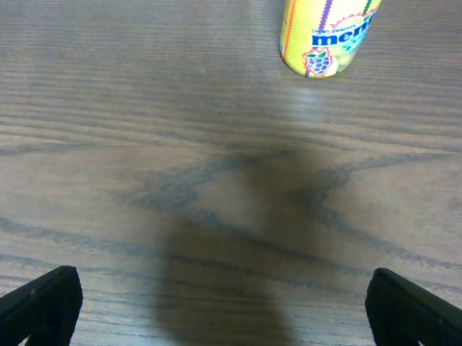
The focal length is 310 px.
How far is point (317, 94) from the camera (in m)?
0.229
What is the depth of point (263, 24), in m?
0.254
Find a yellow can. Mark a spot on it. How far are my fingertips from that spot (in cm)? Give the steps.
Where the fingertips would meet: at (217, 283), depth ≈ 9.5 cm
Yellow can: at (326, 24), depth ≈ 18.6 cm
Forward = object depth − fingertip depth = 18.6 − 9.5 = 9.1 cm
Right of the fingertips ≈ 6.4 cm
Down from the fingertips ≈ -12.3 cm
Straight-line distance = √(forward² + right² + down²) = √(9.1² + 6.4² + (-12.3)²) = 16.6 cm
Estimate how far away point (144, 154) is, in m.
0.219
